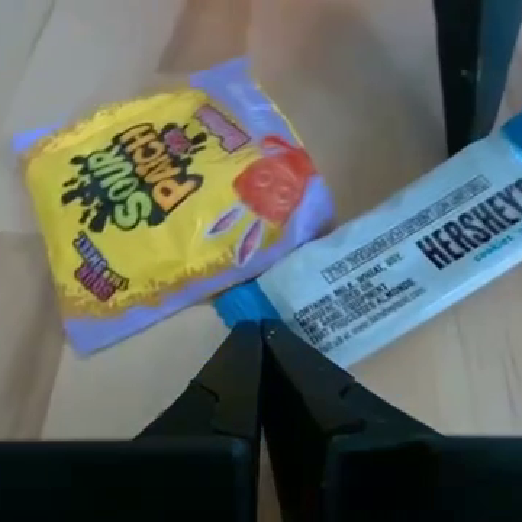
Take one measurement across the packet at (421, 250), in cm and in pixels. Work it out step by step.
Real size: about 2.8 cm
Edge pixels: (392, 197), (451, 304)
Size in the image = sqrt((451 - 392)^2 + (304 - 197)^2) = 122 px
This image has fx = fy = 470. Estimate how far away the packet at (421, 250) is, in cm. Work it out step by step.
Depth = focal length * real size / size in the image = 470 * 2.8 / 122 = 10.8 cm
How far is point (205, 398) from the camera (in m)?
0.069
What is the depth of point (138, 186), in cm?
12.1
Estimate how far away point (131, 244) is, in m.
0.115
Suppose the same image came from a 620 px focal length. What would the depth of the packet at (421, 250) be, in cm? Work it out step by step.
Depth = focal length * real size / size in the image = 620 * 2.8 / 122 = 14.2 cm
